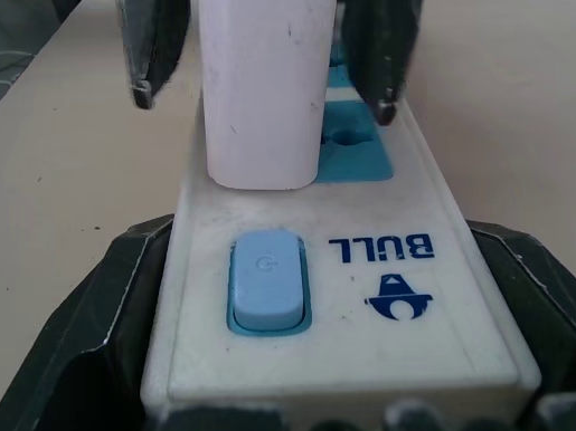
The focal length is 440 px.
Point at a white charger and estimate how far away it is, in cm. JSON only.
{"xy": [271, 53], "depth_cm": 7.5}
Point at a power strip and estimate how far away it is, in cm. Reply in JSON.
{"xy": [333, 298], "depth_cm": 7.2}
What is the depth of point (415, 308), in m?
0.070
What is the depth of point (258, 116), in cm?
8.1
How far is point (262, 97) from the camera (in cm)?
7.9
